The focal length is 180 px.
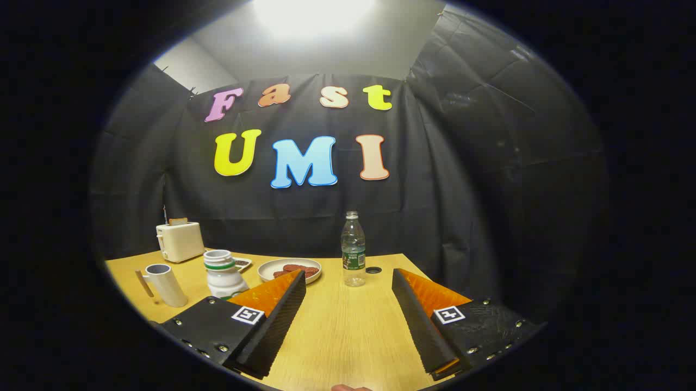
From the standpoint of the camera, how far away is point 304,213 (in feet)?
2.608

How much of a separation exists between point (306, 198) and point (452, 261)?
0.775 meters

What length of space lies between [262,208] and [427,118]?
1041mm

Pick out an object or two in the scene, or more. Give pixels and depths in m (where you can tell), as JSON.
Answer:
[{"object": "squat white jar", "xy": [221, 275], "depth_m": 0.139}, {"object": "shallow cream plate", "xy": [269, 266], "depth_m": 0.506}, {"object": "boxy cream toaster", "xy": [179, 241]}, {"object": "small dark round disc", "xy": [374, 269], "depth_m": 0.537}, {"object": "pale wooden table", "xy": [336, 336]}, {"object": "plain white cylindrical cup", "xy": [166, 284]}]

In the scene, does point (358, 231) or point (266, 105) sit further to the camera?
point (266, 105)

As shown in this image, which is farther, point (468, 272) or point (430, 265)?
point (430, 265)

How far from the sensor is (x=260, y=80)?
782mm

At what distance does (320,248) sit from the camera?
2.620ft

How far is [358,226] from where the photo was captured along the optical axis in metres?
0.437

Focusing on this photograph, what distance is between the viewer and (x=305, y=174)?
79.9 centimetres

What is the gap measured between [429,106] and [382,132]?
1.222 ft

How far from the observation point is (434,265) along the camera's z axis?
783 millimetres

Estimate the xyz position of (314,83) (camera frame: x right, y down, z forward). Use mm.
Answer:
(-214, -818, 826)

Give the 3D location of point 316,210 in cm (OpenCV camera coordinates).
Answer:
(-15.3, 4.1, 80.4)

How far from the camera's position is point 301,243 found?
0.788 m

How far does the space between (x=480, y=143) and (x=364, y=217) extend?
70.7 centimetres

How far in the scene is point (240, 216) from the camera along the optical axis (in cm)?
75.2
